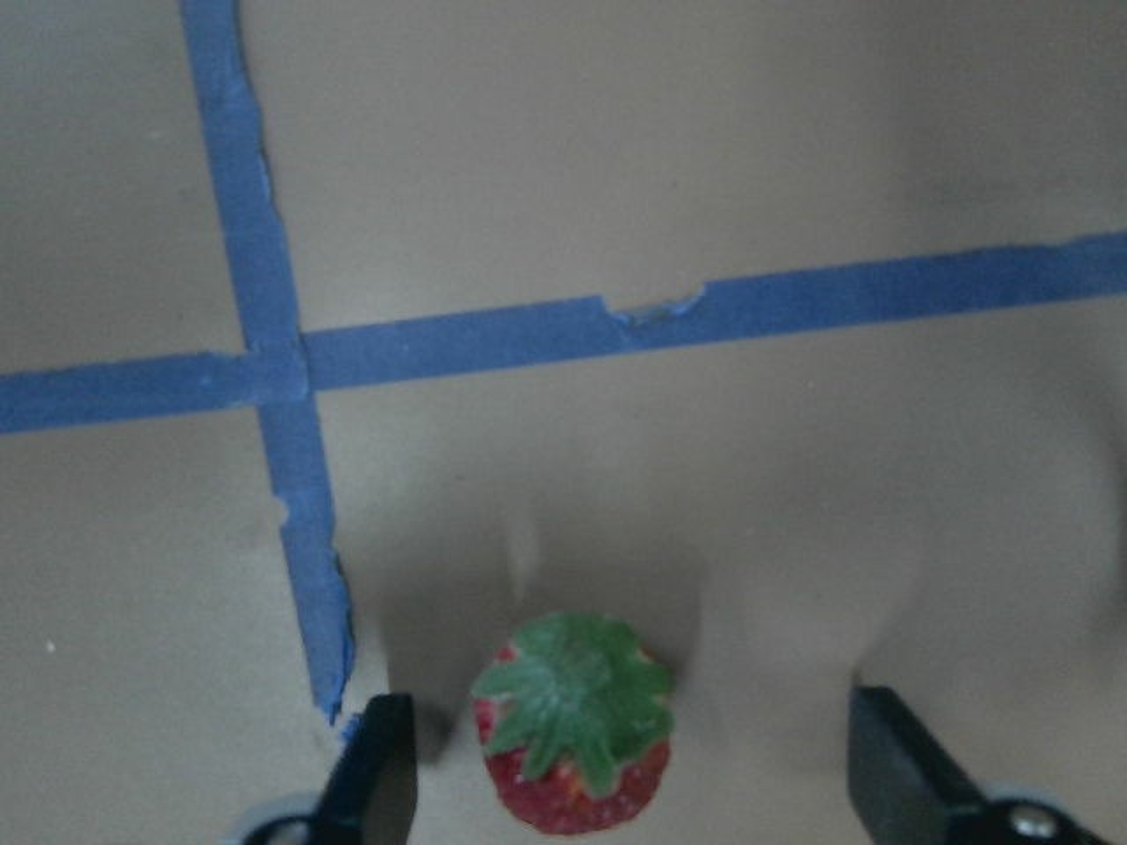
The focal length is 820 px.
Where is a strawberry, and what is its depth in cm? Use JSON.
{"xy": [573, 713], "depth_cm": 11.8}
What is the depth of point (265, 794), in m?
0.154
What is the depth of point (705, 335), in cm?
13.6
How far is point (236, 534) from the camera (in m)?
0.143
